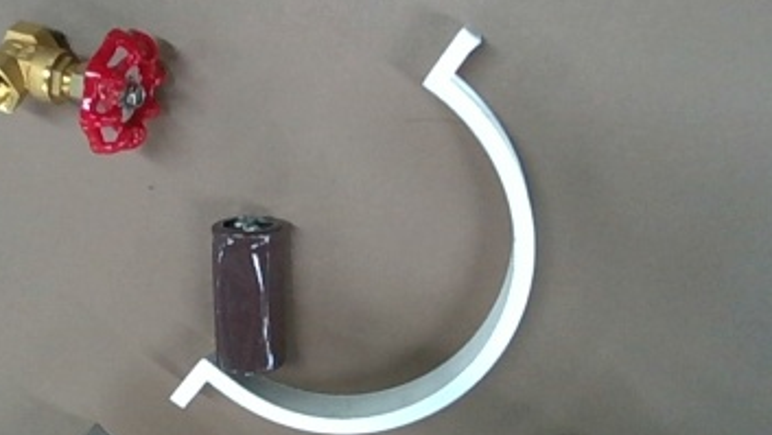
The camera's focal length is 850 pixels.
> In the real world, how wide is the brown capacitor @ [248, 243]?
My estimate is 2.9 cm.
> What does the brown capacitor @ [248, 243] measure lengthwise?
I'd say 6.5 cm.
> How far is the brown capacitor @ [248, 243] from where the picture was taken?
34.6 cm.
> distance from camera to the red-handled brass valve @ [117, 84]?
Its depth is about 32.3 cm.
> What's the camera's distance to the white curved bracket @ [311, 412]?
35.6 cm from the camera.
